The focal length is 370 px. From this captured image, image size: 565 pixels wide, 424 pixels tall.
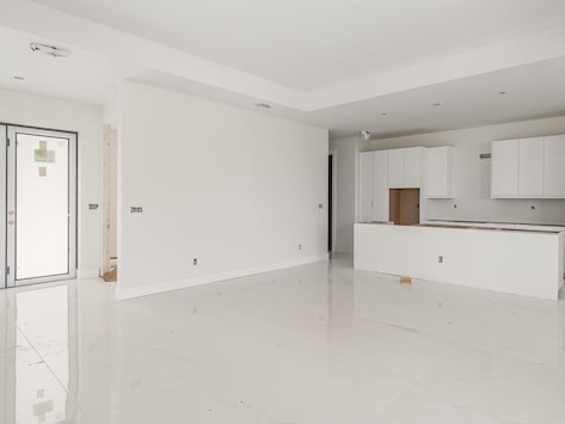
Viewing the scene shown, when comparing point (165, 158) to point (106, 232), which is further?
point (106, 232)

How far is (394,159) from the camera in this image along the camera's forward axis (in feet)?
25.9

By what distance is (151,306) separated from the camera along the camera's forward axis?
4.49 metres

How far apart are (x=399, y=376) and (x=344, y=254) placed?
5.91 m

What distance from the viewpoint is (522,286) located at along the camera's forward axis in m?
4.85

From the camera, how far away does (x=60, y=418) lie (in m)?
2.23

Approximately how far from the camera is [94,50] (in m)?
3.84

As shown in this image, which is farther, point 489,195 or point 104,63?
point 489,195

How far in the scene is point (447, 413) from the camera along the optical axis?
2.17m

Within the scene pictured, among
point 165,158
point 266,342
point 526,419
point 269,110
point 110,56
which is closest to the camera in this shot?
point 526,419

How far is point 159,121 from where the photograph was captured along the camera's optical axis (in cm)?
510

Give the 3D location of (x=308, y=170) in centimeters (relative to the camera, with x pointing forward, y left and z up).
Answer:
(741, -53, 84)

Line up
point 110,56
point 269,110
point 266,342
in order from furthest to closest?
point 269,110
point 110,56
point 266,342

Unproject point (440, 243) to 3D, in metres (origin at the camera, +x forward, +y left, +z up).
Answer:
(5.68, -2.44, -0.47)

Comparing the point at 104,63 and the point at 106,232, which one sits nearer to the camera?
the point at 104,63

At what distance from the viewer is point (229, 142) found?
597 cm

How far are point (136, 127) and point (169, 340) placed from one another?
9.39 feet

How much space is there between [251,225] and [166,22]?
3.45 m

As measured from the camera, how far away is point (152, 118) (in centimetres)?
504

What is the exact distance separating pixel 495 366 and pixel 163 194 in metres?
4.27

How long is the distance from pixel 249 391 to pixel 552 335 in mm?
2858

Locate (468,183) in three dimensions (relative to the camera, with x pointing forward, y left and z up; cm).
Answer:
(732, -374, 58)

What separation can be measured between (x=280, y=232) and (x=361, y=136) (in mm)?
3203
